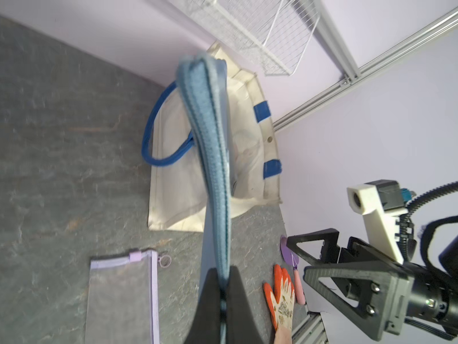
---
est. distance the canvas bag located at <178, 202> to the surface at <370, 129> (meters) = 0.694
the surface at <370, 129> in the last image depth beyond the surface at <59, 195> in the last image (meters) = 0.379
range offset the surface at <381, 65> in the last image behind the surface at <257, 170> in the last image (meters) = 0.242
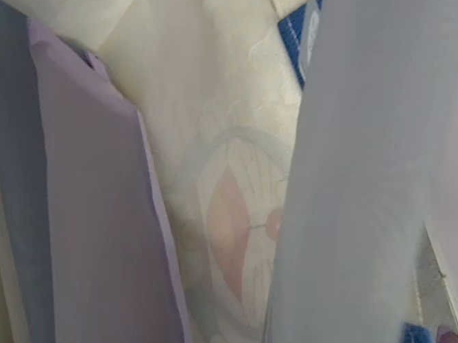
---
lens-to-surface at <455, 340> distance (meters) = 0.544
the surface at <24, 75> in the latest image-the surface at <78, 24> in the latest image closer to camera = surface at <24, 75> in the latest image
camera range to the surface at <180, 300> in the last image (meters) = 0.283
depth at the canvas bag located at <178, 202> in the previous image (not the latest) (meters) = 0.333
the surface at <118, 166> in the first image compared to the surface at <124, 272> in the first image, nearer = surface at <124, 272> in the first image
